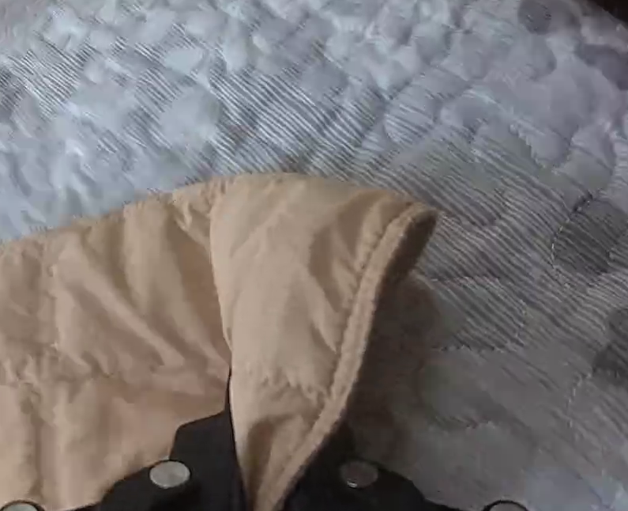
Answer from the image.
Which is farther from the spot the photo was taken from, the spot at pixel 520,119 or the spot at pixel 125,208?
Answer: The spot at pixel 125,208
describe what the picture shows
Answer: A black gripper at the bottom edge is at a folded piece of tan padded fabric, possibly a garment, lying on a light quilted surface.
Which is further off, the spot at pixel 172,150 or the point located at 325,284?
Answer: The spot at pixel 172,150
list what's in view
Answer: A tan padded fabric item, a grey-white quilted bedcover, and black gripper parts with silver round fasteners.
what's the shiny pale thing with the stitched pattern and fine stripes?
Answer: It looks like a quilted bedspread or mattress cover.
